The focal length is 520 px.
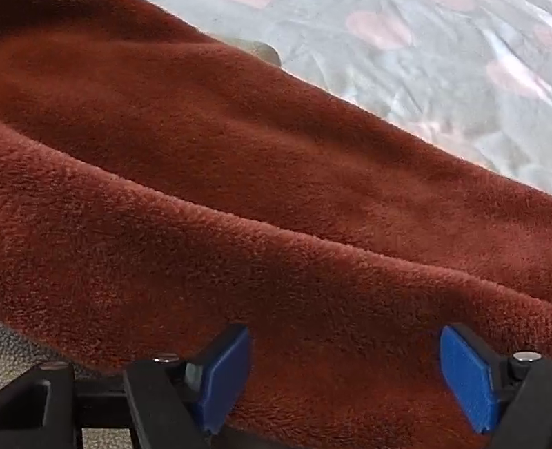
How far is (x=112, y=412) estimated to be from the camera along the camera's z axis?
0.304 feet

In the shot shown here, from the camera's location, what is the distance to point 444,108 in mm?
413

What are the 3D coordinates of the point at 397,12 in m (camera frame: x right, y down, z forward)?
(0.130, -0.237, 0.531)

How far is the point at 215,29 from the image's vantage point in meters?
0.457

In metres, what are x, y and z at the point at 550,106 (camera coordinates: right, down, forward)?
(0.263, -0.115, 0.443)

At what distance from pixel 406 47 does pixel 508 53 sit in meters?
0.127

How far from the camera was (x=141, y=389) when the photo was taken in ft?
0.298

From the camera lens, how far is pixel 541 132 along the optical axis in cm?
41.0

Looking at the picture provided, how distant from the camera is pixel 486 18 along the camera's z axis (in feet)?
1.852

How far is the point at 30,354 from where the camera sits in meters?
0.179

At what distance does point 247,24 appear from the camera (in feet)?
1.543

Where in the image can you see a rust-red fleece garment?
(209, 193)
